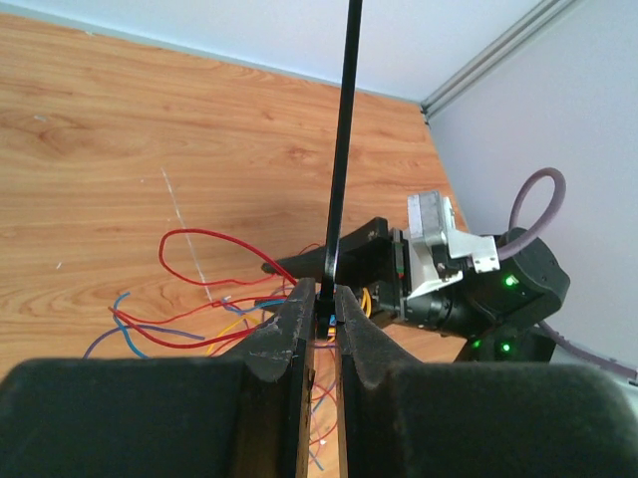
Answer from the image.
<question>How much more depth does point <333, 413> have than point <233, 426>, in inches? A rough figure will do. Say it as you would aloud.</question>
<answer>seventeen inches</answer>
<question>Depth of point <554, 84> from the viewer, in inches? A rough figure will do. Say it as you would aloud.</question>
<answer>twenty-eight inches</answer>
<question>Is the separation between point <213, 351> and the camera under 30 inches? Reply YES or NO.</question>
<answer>YES</answer>
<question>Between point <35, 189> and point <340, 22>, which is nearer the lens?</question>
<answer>point <35, 189></answer>
